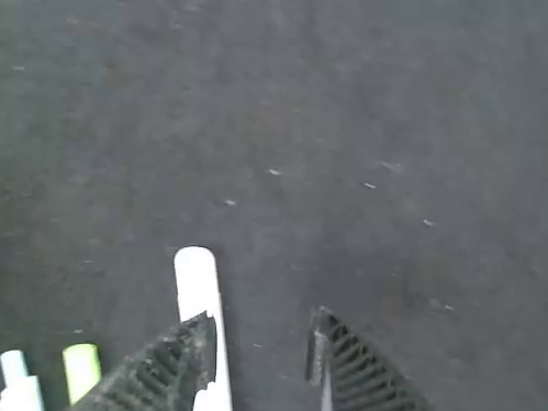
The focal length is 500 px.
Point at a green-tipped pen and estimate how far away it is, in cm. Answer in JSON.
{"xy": [80, 368], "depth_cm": 16.9}
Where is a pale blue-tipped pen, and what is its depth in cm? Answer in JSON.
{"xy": [14, 389], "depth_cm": 16.8}
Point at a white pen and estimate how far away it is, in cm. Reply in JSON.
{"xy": [198, 285], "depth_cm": 16.4}
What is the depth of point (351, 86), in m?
0.158
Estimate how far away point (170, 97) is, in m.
0.155
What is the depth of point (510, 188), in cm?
17.0
